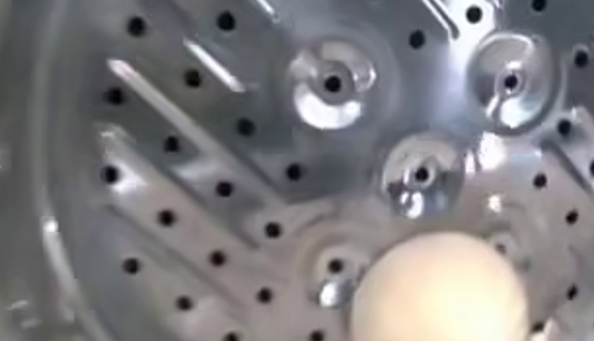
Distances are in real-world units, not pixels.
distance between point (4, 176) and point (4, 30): 39 millimetres.
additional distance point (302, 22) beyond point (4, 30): 48 millimetres.
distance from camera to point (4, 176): 191 millimetres.
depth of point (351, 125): 237 millimetres.
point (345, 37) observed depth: 231 millimetres.
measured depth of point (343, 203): 241 millimetres.
